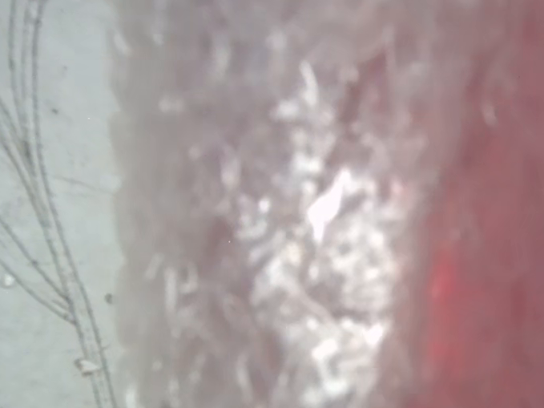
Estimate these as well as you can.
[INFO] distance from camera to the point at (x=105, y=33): 0.112 metres
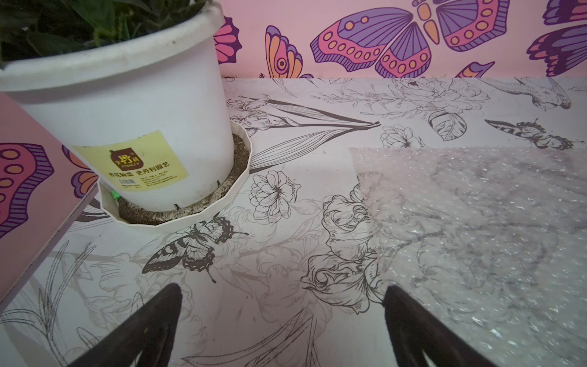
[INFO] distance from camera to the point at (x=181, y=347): 0.142 metres
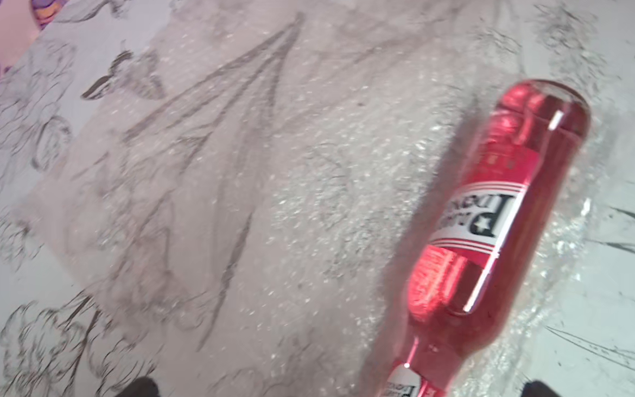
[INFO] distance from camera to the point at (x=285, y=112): 0.303 metres
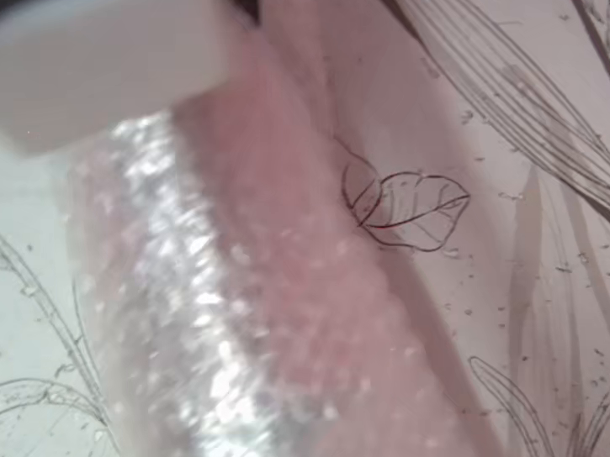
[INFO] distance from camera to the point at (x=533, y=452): 0.177 metres
